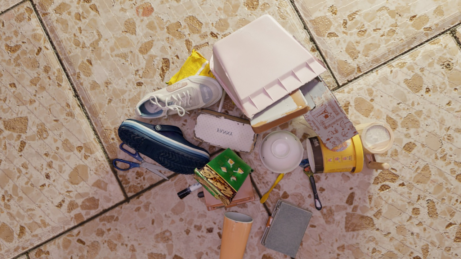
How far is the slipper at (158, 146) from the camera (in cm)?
88.8
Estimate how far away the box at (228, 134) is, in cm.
88.6
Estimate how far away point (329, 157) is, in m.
0.78
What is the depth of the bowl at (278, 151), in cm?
86.7
